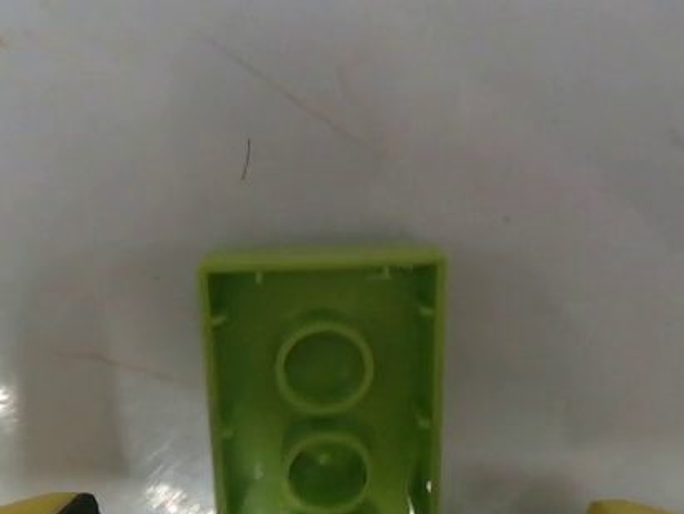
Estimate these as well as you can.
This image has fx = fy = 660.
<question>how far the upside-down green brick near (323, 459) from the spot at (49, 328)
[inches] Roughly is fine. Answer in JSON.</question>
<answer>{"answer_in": 2}</answer>
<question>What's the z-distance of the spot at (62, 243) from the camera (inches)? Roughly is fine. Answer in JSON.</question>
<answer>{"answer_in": 4}</answer>
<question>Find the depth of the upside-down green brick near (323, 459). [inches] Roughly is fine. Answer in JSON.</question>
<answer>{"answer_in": 4}</answer>
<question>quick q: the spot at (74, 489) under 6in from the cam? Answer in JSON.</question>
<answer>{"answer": true}</answer>
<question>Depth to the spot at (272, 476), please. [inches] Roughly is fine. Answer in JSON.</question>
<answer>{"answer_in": 4}</answer>
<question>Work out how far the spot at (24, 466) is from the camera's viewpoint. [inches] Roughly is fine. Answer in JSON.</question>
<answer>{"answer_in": 4}</answer>
